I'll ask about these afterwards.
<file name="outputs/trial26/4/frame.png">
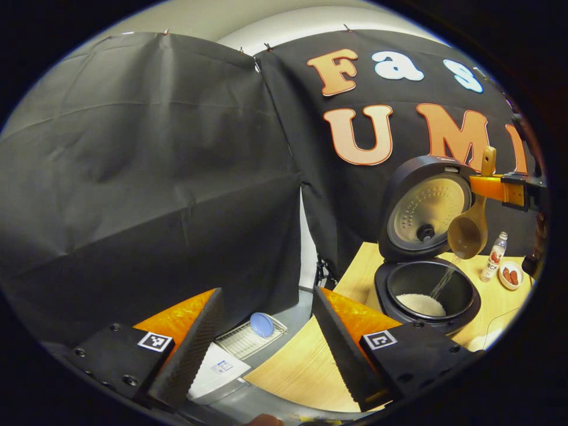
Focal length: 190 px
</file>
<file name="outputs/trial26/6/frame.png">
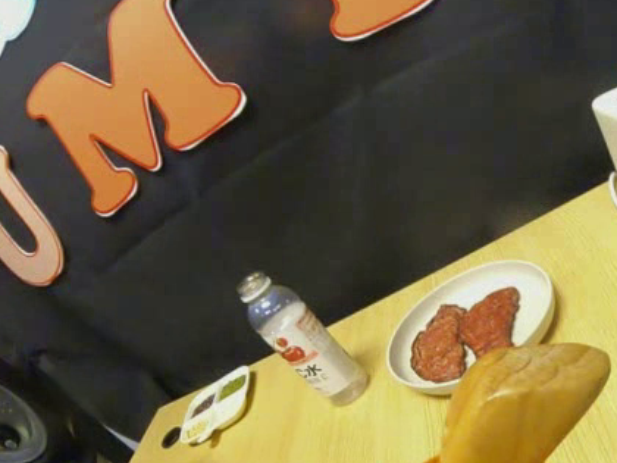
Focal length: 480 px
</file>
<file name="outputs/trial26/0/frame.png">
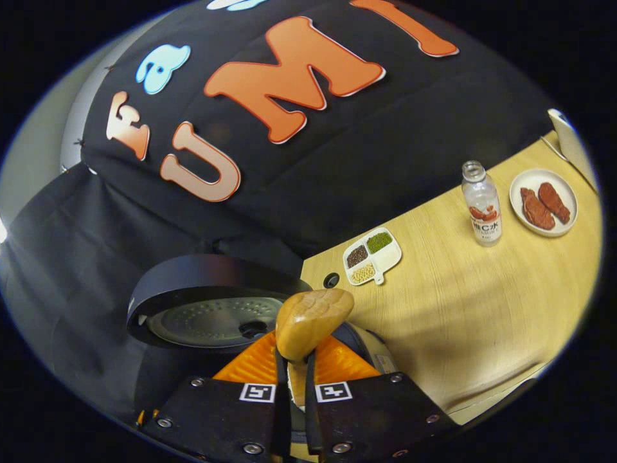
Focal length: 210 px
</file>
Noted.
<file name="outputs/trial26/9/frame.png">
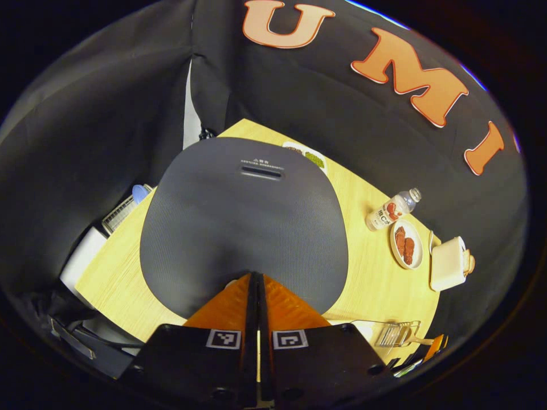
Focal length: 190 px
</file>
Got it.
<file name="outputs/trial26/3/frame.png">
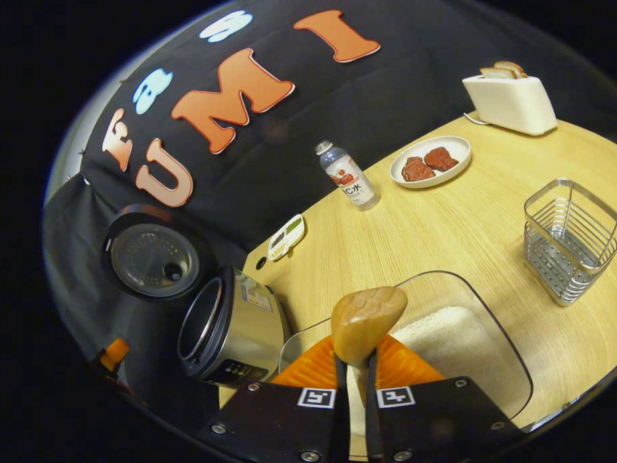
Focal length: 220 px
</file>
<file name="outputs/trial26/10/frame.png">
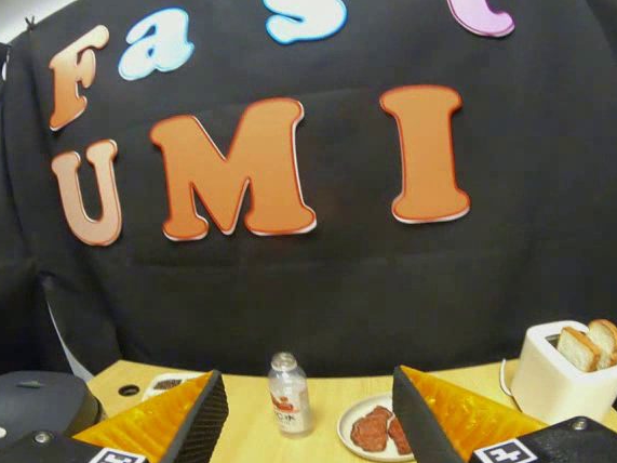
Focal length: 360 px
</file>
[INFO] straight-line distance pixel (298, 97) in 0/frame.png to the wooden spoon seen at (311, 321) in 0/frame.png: 52.7 cm
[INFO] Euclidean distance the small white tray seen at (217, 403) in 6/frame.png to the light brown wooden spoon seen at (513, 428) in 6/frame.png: 77.4 cm
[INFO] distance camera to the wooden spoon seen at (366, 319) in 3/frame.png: 8.6 cm
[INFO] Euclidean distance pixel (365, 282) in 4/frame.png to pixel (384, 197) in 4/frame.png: 39.7 cm
